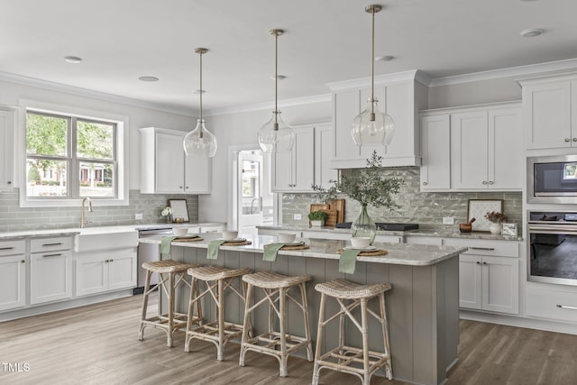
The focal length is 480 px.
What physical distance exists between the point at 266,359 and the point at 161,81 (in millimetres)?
3589

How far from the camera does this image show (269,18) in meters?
3.75

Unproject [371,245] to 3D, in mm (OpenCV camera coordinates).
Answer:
(628, 400, 3584)

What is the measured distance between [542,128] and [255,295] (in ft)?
10.2

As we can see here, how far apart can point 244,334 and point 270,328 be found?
35cm

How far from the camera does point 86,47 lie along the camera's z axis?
4.43 meters

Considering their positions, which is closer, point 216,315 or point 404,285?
point 404,285

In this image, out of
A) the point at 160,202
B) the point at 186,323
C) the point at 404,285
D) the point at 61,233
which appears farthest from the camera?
the point at 160,202

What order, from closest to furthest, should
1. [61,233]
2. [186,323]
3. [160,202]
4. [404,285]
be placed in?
[404,285] → [186,323] → [61,233] → [160,202]

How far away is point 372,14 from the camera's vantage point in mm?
3625

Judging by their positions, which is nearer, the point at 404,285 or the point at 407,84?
the point at 404,285

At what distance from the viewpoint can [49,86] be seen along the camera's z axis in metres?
5.76

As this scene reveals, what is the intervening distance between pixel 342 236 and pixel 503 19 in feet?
9.59

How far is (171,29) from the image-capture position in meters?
3.96

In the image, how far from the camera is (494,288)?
477 cm

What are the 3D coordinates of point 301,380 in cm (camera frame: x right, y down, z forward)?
(9, 129, 327)

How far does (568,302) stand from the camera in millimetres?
4383

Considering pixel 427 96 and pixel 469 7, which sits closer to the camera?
pixel 469 7

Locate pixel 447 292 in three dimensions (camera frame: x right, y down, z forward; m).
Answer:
(1.14, 0.72, 3.40)

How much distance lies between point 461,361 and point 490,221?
1.99 m

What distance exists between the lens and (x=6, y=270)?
15.9 feet

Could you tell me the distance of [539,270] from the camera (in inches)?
178

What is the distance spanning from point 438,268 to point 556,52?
9.23ft
